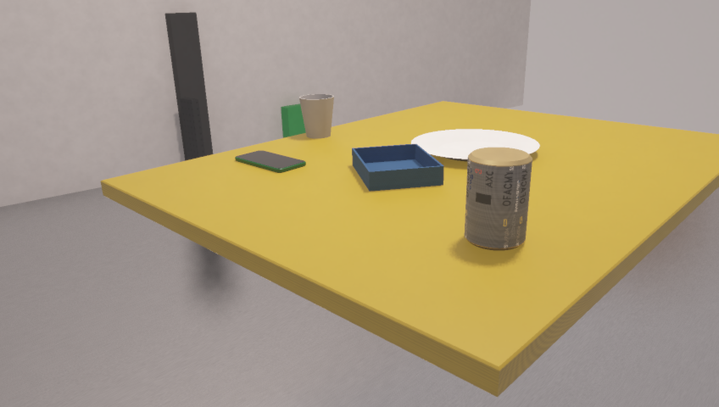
Query: The can seen at (497, 197) and the tray seen at (394, 161): which of them is farther from the lens?
(A) the can (B) the tray
Result: B
Query: Which is closest to the camera between the plate seen at (471, 142) and point (504, 189)?
(A) point (504, 189) (B) the plate seen at (471, 142)
Result: A
Query: How far from the camera would you say point (308, 313) is?
(A) 571.5 cm (B) 122.5 cm (C) 342.1 cm (D) 204.7 cm
Result: D
Query: please estimate depth for the cup seen at (317, 114)
(A) 119.7 cm (B) 53.1 cm (C) 179.7 cm (D) 79.8 cm
Result: A
Query: Compute the depth of point (446, 212) in camera coordinates.
(A) 77.7 cm (B) 126.4 cm (C) 205.5 cm
Result: A
